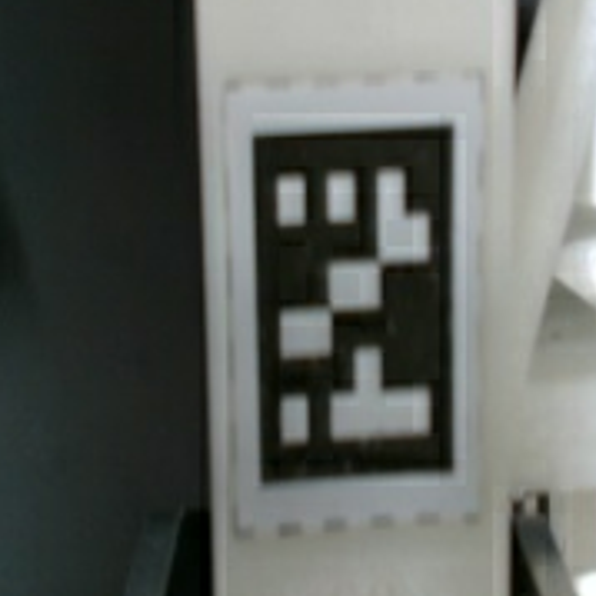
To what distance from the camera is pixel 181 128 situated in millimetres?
190

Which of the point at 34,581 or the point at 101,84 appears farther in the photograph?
the point at 34,581

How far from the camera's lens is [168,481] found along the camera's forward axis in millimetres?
207

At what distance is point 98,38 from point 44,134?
0.090 feet

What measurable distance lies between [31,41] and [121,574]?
0.384ft

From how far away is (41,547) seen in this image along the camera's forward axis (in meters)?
0.21

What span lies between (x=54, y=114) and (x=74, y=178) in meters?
0.01

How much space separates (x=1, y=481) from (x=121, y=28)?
0.353 feet

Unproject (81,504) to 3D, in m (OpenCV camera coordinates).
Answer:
(-0.083, 0.045, 0.208)

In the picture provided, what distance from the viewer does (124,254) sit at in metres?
0.20

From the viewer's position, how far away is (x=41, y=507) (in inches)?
8.16

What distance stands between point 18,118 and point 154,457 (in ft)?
0.28

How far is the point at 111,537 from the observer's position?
8.25 inches

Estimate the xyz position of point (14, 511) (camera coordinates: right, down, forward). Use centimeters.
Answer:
(-10.9, 4.6, 20.7)

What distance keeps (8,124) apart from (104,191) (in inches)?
1.39

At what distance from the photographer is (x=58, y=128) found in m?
0.19

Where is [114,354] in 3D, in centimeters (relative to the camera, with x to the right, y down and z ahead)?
(-6.9, 1.2, 20.0)

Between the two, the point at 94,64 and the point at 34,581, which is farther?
the point at 34,581

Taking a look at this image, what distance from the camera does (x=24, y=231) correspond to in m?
0.19

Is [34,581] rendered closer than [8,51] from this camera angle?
No

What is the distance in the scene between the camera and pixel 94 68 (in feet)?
0.61
